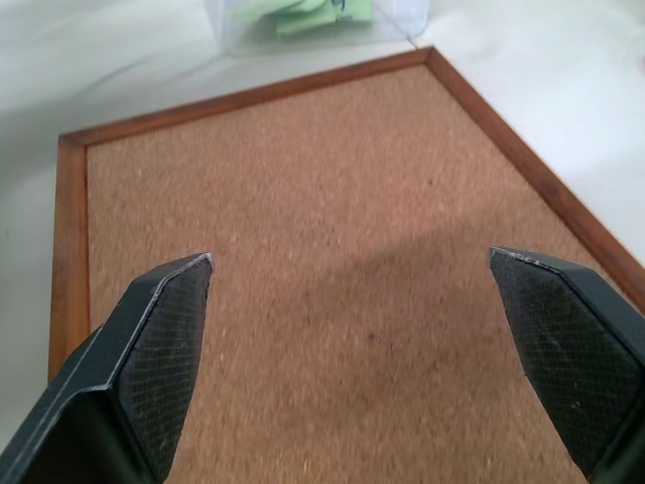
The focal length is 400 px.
Input: Compute the depth of the surface at x=412, y=63 in camera coordinates. Use millimetres.
Output: Approx. 321 millimeters
Input: Compute the depth of the surface at x=362, y=126 in camera coordinates. Use millimetres.
Output: Approx. 277 millimeters
Input: Compute the depth of the surface at x=516, y=142 in camera coordinates. Use millimetres.
Output: Approx. 260 millimeters
Input: Compute the depth of the surface at x=152, y=175 in camera coordinates. Use millimetres.
Output: Approx. 260 millimeters
Input: Compute the depth of the surface at x=103, y=208 in camera coordinates. Use millimetres.
Output: Approx. 246 millimeters
Input: Compute the depth of the surface at x=396, y=77 in camera coordinates. Use millimetres.
Output: Approx. 308 millimeters
Input: In this picture, how far from the camera is the surface at x=149, y=410? Use millimetres.
Output: Approx. 65 millimeters
